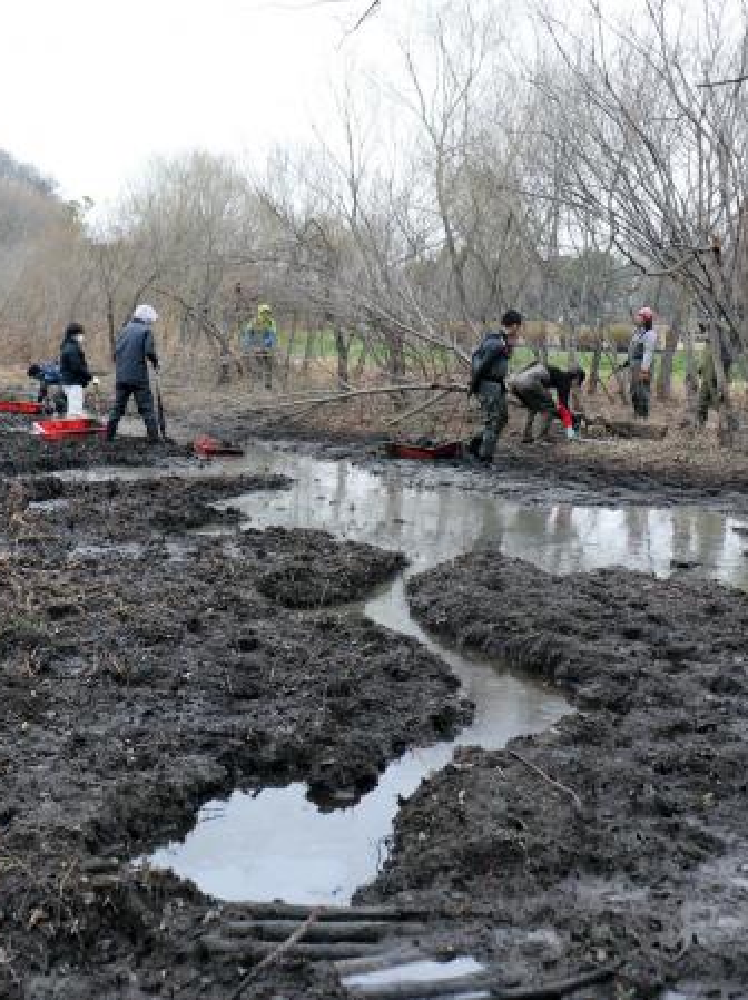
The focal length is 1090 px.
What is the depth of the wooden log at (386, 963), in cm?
312.5
